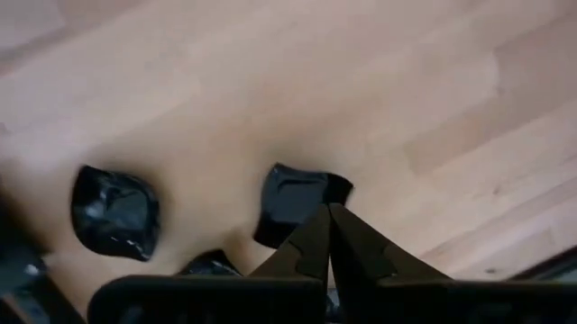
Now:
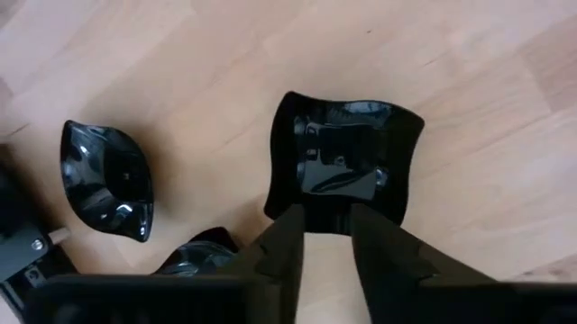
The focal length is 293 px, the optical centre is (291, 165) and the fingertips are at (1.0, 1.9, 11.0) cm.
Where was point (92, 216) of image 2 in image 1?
[100, 244]
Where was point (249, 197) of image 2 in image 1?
[232, 226]
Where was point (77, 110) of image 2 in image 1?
[82, 152]
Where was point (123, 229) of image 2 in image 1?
[129, 254]
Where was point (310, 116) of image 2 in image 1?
[287, 179]
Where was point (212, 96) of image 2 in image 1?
[209, 153]
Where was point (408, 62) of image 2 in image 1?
[344, 145]
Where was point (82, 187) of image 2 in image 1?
[98, 219]
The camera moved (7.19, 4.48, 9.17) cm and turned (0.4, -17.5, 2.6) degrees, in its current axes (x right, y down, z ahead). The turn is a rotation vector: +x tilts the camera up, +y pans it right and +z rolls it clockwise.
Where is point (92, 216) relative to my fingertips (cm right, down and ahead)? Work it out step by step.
Same point in image 1: (100, 244)
Lens distortion: small
Without the rotation = (100, 244) rotated by (-0.4, 17.5, -2.6) degrees = (212, 241)
Disparity in x = 212 − 92 = 120 px
Pixels from centre = 212 − 291 = -79 px
Depth = (focal length × move right − pixels from centre × move ahead) / disparity = (293 × 7.19 − (-79) × 9.17) / 120 = (2106.67 − (-724.43)) / 120 = 2831.1 / 120 = 23.6 cm
Right of the camera ≈ -16.2 cm
Down from the camera ≈ 4.1 cm
From the fingertips = (right, down, depth) − fingertips = (-16.2, 4.1, 23.6) − (1.0, 1.9, 11.0) = (-17.2, 2.2, 12.6) cm
Between the fingers? no
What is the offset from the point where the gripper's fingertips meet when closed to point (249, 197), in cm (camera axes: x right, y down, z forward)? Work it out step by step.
Same point in image 1: (232, 226)
Lens distortion: small
Without the rotation = (232, 226) rotated by (-0.4, 17.5, -2.6) degrees = (325, 228)
Disparity in x = 325 − 249 = 76 px
Pixels from centre = 325 − 291 = 34 px
Depth = (focal length × move right − pixels from centre × move ahead) / disparity = (293 × 7.19 − 34 × 9.17) / 76 = (2106.67 − 311.78) / 76 = 1794.89 / 76 = 23.6 cm
Right of the camera = (x − centre x) × depth / focal length = (249 − 291) × 23.6 / 293 = -3.4 cm
Down from the camera = (y − centre y) × depth / focal length = (197 − 165) × 23.6 / 293 = 2.6 cm
From the fingertips = (right, down, depth) − fingertips = (-3.4, 2.6, 23.6) − (1.0, 1.9, 11.0) = (-4.4, 0.7, 12.6) cm
Between the fingers? no
